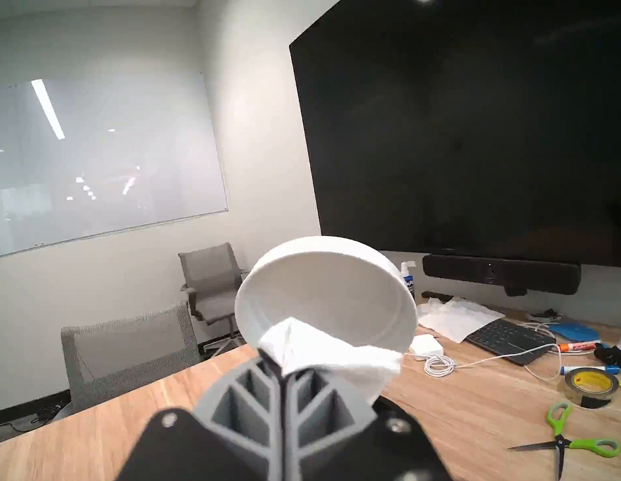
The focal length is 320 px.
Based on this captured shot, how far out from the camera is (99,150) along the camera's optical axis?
2223 mm

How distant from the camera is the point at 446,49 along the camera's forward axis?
0.871 m

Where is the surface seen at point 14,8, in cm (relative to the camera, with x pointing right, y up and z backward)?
(-213.9, 179.0, -170.6)

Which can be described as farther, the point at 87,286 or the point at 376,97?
the point at 87,286

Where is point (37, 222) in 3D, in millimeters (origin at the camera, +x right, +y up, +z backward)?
(-1938, 163, -1977)

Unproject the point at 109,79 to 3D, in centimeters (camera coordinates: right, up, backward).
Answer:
(-153.8, 127.7, -225.7)

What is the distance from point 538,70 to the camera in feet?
2.249

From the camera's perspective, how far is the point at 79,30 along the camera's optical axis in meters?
2.111

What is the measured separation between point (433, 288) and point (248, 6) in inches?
77.55

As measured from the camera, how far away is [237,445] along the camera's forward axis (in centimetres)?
7.1

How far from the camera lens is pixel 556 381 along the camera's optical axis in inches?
23.72

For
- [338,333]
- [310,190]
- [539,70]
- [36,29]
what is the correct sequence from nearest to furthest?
[338,333] < [539,70] < [310,190] < [36,29]

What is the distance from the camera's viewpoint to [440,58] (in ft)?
2.927

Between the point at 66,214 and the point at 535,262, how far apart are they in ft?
8.850

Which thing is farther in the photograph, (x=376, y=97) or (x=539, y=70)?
(x=376, y=97)

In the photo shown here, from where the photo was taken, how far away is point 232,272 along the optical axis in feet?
8.615

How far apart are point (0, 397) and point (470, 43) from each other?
3298 mm

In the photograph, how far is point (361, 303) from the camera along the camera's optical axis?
1.040 feet

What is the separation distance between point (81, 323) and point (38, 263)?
1.772 feet

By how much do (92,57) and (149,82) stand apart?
1.568ft

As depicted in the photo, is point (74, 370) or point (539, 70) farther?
point (74, 370)

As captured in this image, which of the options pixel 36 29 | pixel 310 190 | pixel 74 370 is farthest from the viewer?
pixel 36 29

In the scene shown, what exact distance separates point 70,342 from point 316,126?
127.5 centimetres
